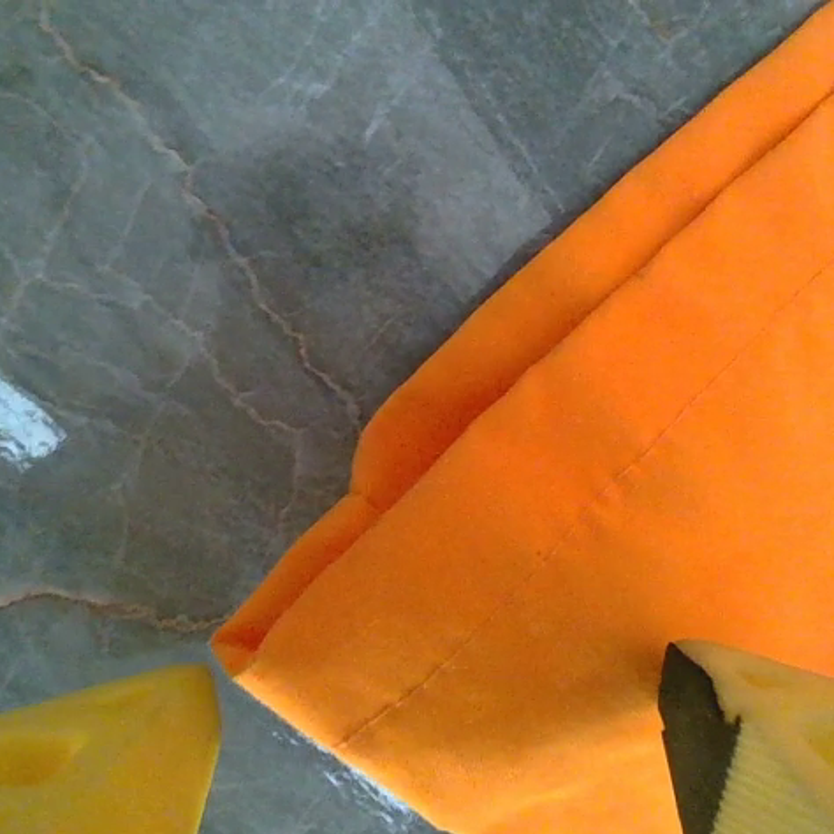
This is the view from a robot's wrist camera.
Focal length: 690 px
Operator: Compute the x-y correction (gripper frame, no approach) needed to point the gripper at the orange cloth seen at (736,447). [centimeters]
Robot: Right by 4.4 cm, up by 2.5 cm
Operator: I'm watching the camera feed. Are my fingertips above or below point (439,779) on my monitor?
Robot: Above
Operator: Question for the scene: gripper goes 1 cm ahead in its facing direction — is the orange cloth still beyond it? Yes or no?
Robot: Yes
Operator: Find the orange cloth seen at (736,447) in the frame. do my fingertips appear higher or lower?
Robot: Lower
